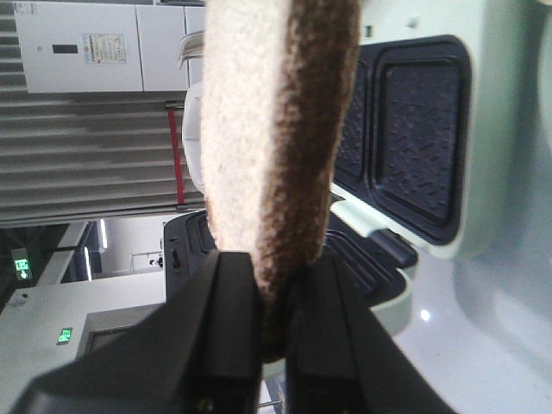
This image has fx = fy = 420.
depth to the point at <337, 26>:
0.081 m
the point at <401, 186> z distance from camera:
0.339 m
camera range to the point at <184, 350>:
0.072 m
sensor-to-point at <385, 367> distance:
0.074 m
